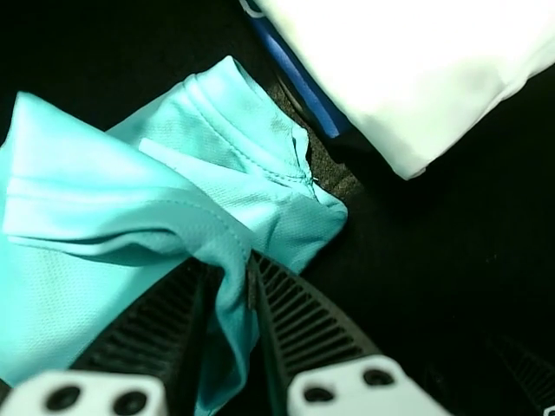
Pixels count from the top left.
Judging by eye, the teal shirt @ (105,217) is 5.1 inches from the camera.
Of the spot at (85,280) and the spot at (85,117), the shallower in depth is the spot at (85,280).
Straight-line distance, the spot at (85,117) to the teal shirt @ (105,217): 3.7 inches.
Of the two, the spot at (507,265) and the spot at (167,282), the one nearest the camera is the spot at (167,282).
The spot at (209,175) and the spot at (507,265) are 6.3 inches apart.
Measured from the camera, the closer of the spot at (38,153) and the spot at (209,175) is the spot at (38,153).
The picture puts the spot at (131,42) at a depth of 8.0 inches.
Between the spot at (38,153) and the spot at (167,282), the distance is 2.6 inches.
